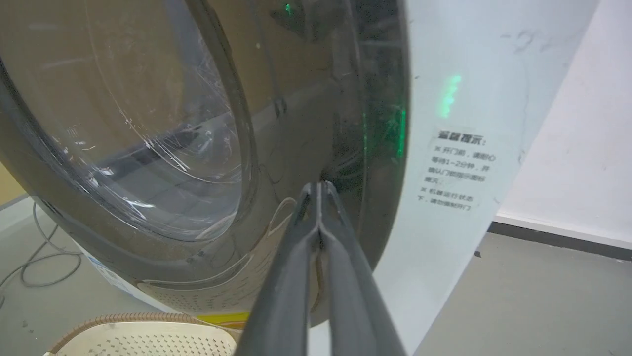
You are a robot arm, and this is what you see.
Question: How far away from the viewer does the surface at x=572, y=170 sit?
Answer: 570 millimeters.

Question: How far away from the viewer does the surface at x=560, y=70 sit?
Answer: 91 millimeters.

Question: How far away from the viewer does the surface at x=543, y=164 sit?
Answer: 582 millimeters.

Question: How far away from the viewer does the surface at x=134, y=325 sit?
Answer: 360 millimeters.

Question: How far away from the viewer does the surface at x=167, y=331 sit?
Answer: 368 millimeters.

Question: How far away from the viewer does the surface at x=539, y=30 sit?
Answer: 87 millimeters.

